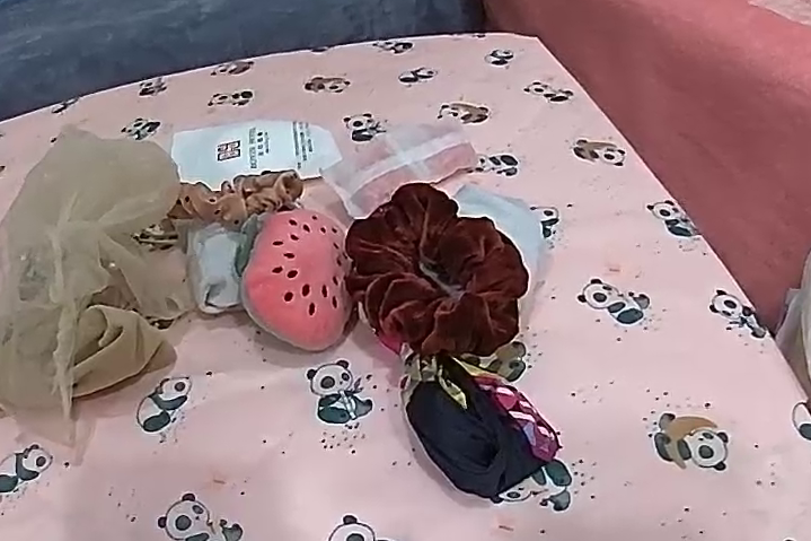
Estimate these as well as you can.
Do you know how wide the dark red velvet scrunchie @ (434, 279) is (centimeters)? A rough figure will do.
6
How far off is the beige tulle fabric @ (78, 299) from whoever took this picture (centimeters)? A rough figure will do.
29
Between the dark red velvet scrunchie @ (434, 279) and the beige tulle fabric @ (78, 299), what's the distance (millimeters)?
159
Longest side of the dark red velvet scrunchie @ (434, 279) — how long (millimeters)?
89
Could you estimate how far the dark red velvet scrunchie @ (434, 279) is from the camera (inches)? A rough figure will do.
12
